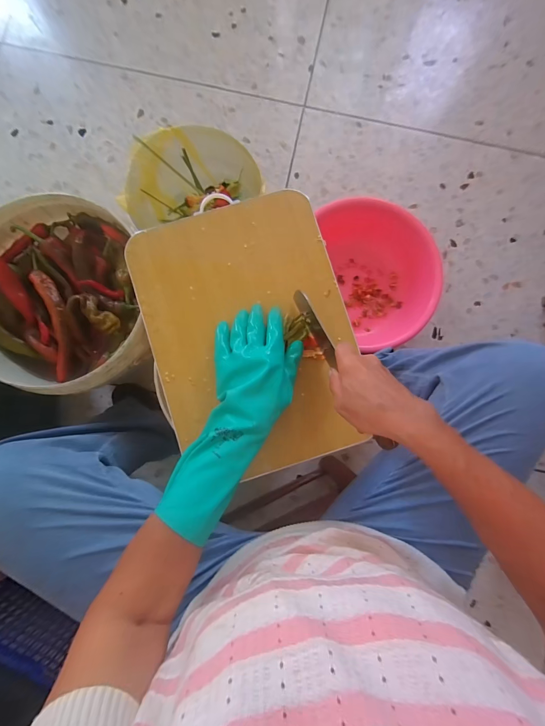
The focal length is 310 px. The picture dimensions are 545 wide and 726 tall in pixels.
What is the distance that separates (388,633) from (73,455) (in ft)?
1.301

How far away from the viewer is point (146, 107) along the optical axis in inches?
33.86

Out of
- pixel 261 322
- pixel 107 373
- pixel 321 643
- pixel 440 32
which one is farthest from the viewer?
pixel 440 32

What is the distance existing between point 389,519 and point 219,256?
441 millimetres

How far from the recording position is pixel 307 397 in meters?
0.454

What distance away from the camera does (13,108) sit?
84.2 centimetres

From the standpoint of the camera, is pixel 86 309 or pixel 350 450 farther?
pixel 350 450

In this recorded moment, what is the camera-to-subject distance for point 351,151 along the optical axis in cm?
86.5

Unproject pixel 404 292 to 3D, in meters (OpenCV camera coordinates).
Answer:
(0.345, -0.184, 0.800)

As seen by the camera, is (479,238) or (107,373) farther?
(479,238)

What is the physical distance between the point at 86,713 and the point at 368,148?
1.136m

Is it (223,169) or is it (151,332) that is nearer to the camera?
(151,332)

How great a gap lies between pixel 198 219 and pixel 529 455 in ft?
1.784

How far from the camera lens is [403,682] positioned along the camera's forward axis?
17.7cm

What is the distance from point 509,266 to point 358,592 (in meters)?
0.963

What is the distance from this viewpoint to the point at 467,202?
0.858m

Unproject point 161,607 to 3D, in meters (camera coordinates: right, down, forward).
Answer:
(-0.102, 0.226, 0.283)

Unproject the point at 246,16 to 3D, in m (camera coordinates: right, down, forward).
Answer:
(-0.075, -1.004, 0.885)

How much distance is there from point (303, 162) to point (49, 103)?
0.723 m

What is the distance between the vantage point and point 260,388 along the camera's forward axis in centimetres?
36.1

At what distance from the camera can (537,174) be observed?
87.8cm

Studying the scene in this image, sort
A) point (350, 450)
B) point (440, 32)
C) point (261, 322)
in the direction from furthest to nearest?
point (440, 32) → point (350, 450) → point (261, 322)

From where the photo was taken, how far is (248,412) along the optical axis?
0.355 meters
